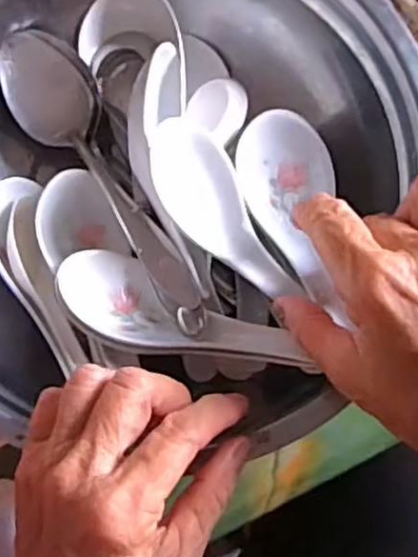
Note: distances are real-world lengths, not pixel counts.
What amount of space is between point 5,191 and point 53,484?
16.7 centimetres

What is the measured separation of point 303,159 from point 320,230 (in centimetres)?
9.1

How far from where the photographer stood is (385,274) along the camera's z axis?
0.253m

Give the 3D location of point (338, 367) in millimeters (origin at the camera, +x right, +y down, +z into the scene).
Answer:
(50, 35, 278)

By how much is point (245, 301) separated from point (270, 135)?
84 millimetres

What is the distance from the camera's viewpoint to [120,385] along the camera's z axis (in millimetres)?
269

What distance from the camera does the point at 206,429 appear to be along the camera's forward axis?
0.272 meters

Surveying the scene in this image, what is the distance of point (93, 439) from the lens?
0.859 ft

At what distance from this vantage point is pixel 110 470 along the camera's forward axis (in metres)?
0.258

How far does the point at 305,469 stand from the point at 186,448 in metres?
0.129

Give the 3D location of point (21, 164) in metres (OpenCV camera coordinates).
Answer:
(-0.103, -0.062, 0.388)

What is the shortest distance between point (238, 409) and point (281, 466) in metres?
0.094

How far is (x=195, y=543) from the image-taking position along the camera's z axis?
0.274 m

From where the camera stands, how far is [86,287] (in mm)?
332

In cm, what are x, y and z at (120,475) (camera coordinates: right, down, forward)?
(-3.3, 7.2, 25.4)

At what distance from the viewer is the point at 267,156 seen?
0.364 metres

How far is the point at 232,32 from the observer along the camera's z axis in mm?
384

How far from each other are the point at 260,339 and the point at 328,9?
16.2cm
